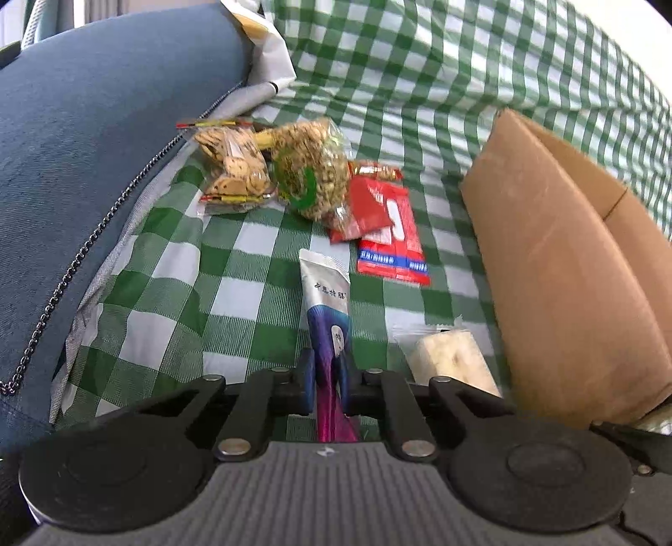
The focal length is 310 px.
Can you tell how far the surface at (325, 231) is from the camera? I need it in mm. Roughly is fine. Reply in plain English.
Answer:
Measured from the camera, the surface at (325, 231) is 270 mm away.
Point to the silver-and-purple sachet.
Answer:
(327, 311)
